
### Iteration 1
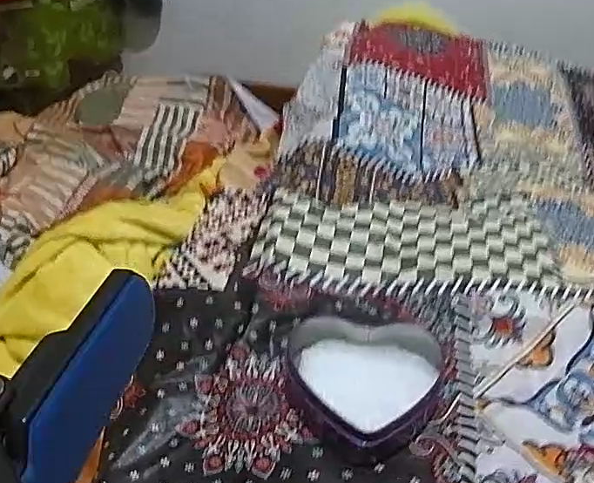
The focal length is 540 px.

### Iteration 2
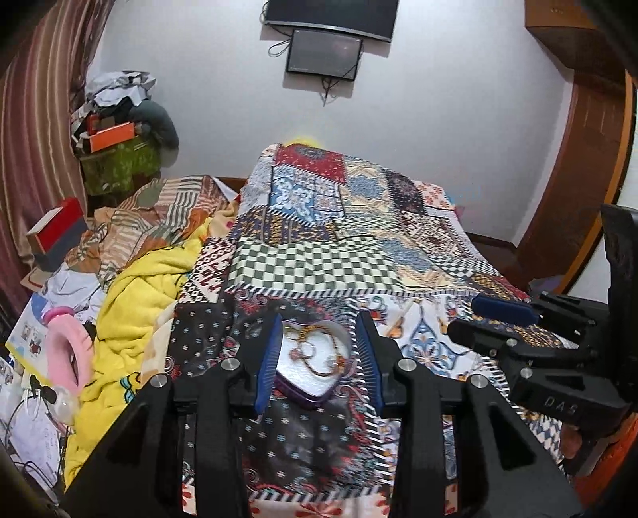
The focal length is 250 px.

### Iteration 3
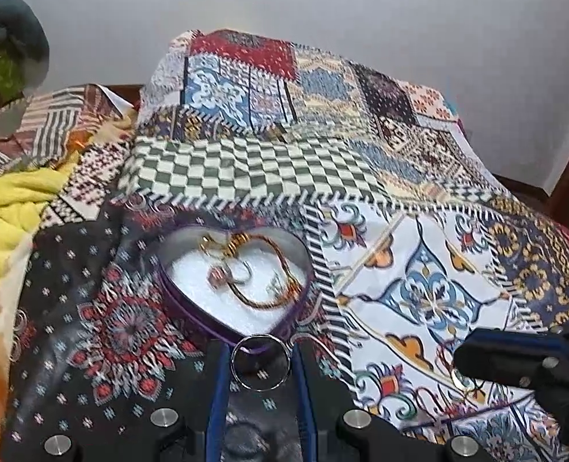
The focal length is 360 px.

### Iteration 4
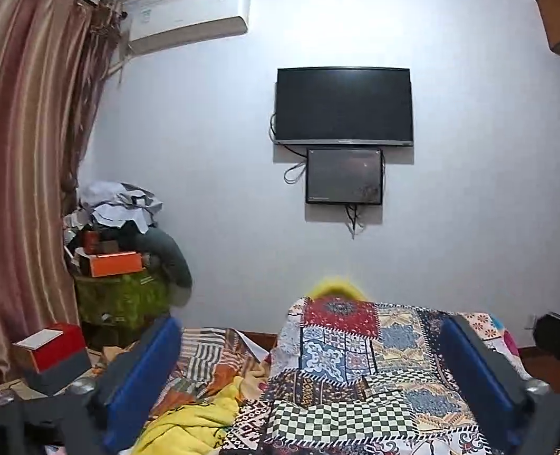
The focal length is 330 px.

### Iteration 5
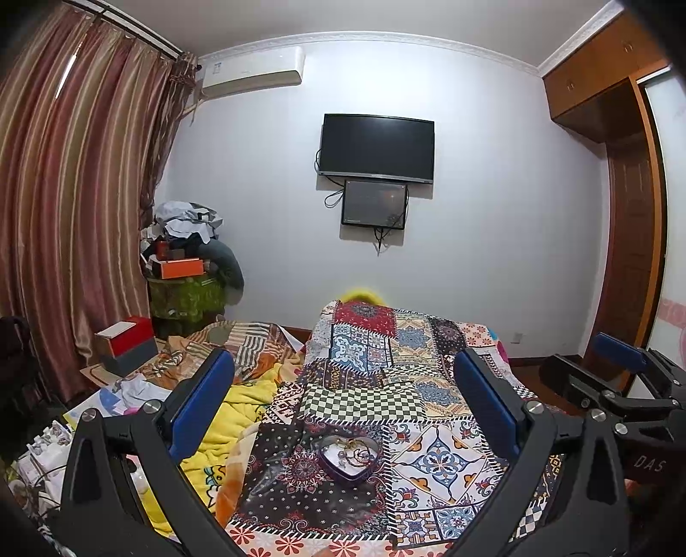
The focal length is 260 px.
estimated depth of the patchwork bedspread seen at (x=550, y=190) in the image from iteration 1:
57 cm
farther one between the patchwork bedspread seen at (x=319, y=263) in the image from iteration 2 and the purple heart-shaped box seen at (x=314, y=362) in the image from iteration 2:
the patchwork bedspread
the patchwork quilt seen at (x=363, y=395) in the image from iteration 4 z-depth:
64 cm
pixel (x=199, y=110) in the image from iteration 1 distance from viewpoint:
111 cm
